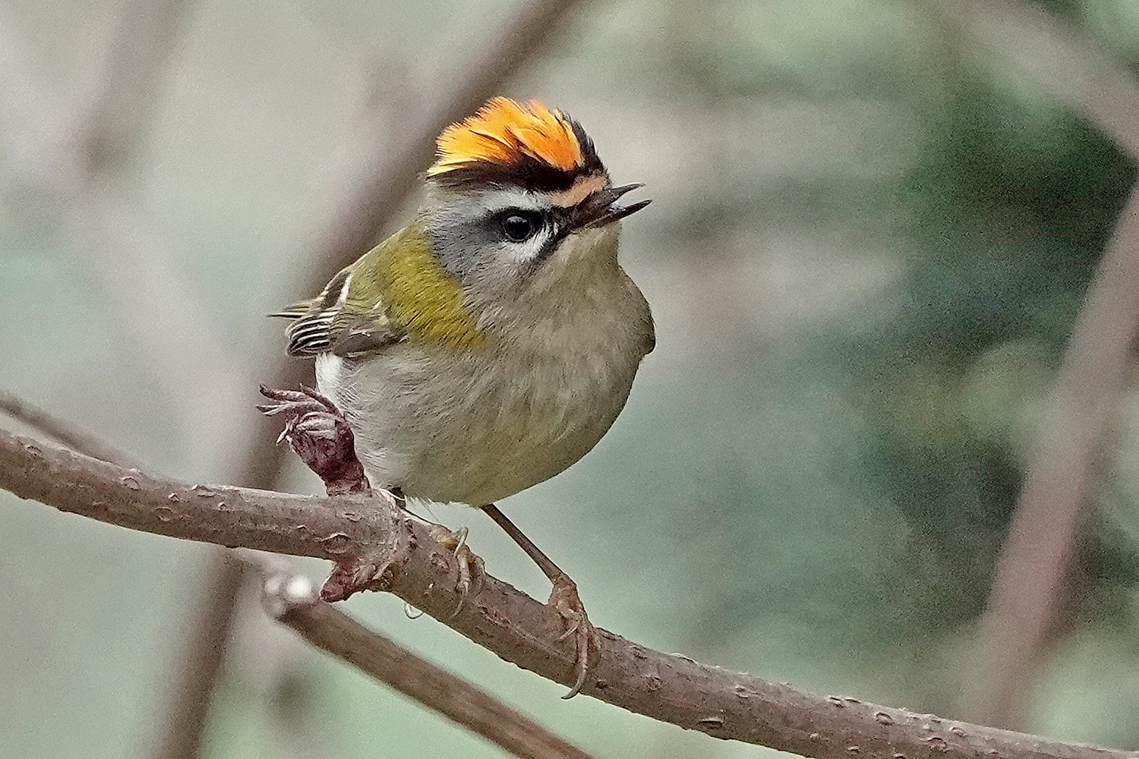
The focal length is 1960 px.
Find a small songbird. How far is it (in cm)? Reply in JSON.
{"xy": [489, 325], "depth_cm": 24.7}
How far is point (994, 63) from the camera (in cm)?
27.0
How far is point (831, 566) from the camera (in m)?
0.275
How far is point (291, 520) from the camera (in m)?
0.184
